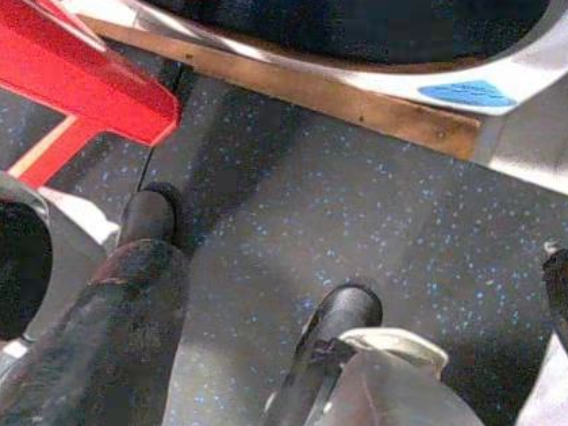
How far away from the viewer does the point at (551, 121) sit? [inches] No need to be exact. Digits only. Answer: 29
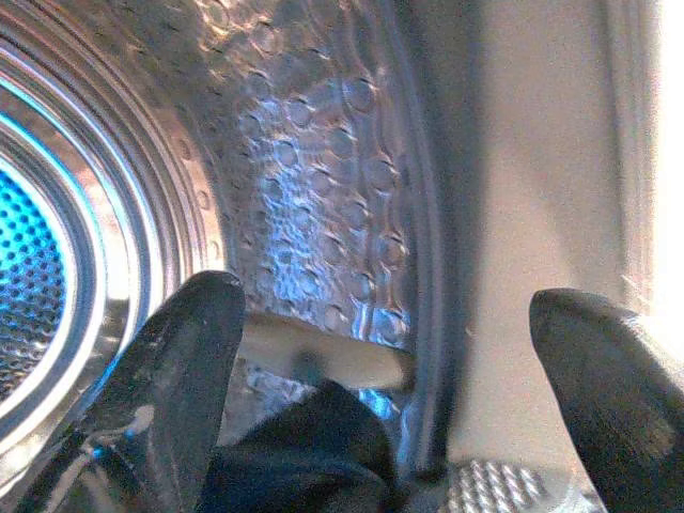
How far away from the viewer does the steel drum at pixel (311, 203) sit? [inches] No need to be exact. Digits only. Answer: 15
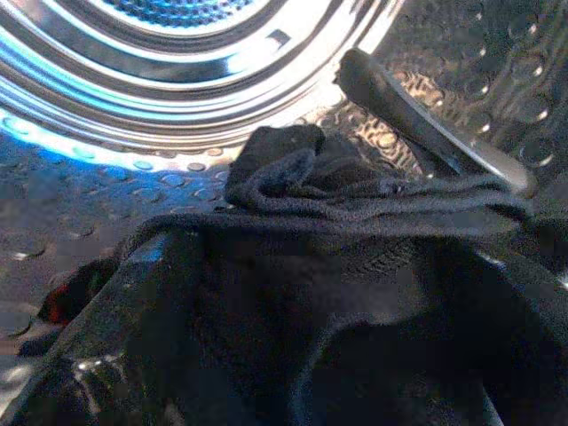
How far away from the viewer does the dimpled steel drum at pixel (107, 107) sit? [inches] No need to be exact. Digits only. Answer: 17
